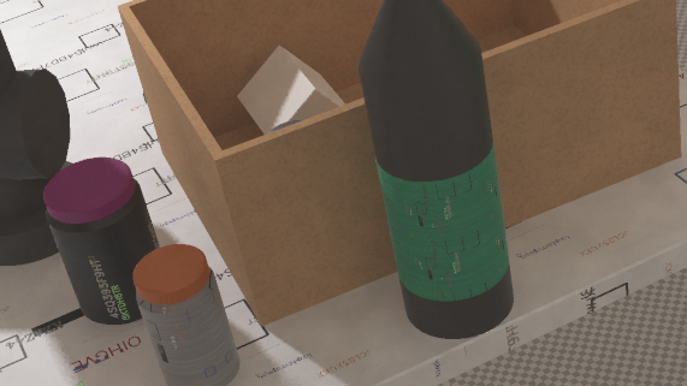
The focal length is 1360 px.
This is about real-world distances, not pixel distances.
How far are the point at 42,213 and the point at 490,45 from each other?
1.601ft

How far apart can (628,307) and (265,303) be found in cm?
120.9

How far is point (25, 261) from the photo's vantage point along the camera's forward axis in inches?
48.82

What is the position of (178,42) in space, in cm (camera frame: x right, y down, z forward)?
(-15.7, -14.3, 128.9)

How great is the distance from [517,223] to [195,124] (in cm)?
29.6

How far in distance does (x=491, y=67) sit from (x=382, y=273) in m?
0.197

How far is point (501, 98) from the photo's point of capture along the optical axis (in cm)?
109.5

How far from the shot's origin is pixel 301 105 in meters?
1.239

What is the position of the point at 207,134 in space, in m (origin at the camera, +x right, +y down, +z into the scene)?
(-0.105, -0.046, 1.052)

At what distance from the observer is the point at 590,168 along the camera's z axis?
117.2cm

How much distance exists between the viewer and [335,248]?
1.108m

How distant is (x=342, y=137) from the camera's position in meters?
1.055

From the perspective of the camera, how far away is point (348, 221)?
43.30 inches

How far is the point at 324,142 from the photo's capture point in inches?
41.38

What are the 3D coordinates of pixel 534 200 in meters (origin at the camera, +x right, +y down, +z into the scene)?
(0.163, 0.006, 1.165)

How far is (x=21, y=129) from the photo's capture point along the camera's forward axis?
1.168 metres

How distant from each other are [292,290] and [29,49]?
62.3cm
